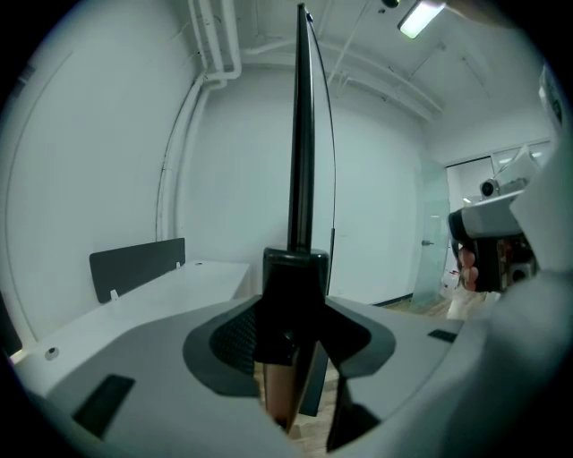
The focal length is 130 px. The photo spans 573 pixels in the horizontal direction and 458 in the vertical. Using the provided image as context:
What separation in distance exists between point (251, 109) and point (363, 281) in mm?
2515

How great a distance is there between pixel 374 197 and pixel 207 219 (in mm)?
1948

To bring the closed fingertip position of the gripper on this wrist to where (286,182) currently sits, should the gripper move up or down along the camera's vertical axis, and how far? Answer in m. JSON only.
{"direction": "up", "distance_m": 0.534}

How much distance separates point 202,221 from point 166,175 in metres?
0.55

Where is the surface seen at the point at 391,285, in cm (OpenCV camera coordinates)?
(156.3, 84.2, 164.0)

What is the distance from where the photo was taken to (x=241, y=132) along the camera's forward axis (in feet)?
4.00

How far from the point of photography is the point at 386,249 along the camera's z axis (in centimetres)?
158.1

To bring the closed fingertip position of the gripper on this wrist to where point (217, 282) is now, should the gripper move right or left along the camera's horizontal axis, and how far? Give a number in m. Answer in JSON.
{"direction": "left", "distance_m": 0.478}

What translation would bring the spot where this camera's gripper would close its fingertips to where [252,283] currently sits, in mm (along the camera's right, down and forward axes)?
(-373, 505, 1219)

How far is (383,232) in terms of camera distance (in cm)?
155.8

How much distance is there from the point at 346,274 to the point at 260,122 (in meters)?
2.02

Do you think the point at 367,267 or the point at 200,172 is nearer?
the point at 200,172

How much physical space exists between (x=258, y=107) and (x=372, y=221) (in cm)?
193.6

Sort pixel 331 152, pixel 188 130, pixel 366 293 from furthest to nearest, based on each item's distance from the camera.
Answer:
pixel 366 293, pixel 331 152, pixel 188 130

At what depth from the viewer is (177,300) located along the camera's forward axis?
52.4cm

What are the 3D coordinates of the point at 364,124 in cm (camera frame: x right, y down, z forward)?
(106.9, -144.9, 143.1)

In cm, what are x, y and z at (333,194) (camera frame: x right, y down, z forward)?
(51.9, -39.5, 144.3)

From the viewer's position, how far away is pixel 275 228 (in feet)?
4.36

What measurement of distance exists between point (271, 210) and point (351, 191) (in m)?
0.95

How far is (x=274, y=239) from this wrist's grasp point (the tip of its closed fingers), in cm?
123.0

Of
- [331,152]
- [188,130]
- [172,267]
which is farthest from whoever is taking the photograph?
[331,152]

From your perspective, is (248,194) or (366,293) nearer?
(248,194)

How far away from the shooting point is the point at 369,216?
4.978 ft

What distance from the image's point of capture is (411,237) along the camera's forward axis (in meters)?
1.63

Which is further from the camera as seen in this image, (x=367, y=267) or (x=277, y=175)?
(x=367, y=267)

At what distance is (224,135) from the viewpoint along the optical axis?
3.933ft

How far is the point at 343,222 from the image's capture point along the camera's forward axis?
1.48 metres
